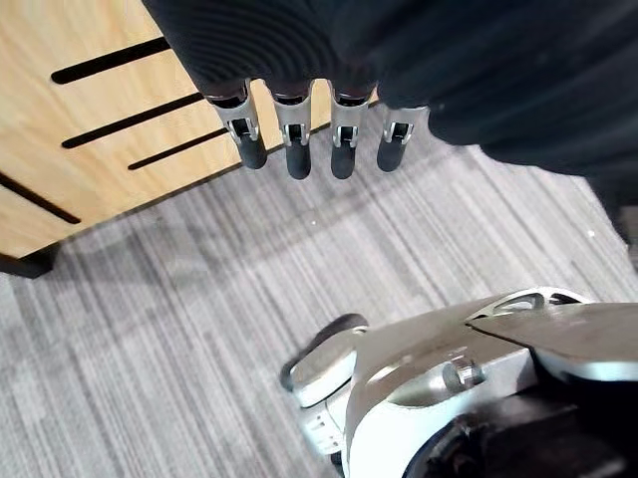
The z-distance from the camera to point (33, 281) is 21.5 in.
Of point (203, 297) and point (567, 160), the one with the larger depth is point (203, 297).
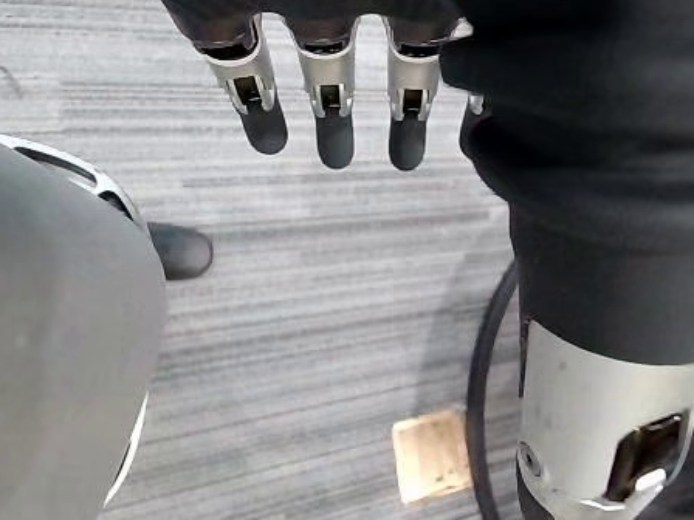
The z-distance from the camera to point (465, 432) is 25.2 in.
Of point (687, 387) and point (13, 502), the one with the larger depth is point (13, 502).
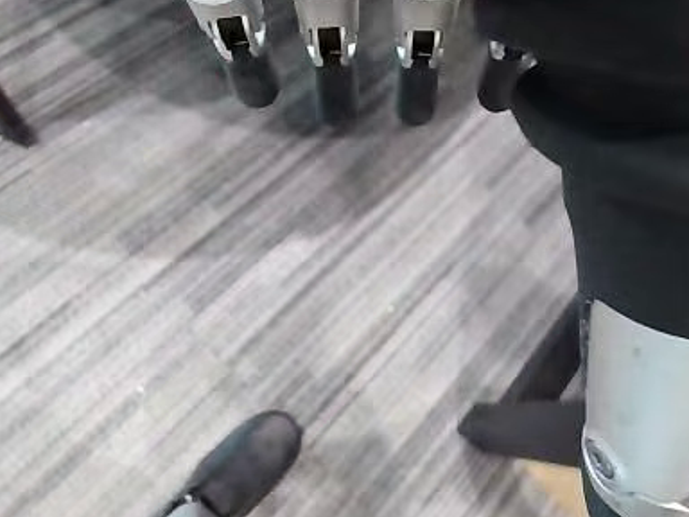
The z-distance from the camera to point (26, 2) is 26.2 in.
Of point (295, 225) and point (221, 471), the one with the larger depth is point (295, 225).
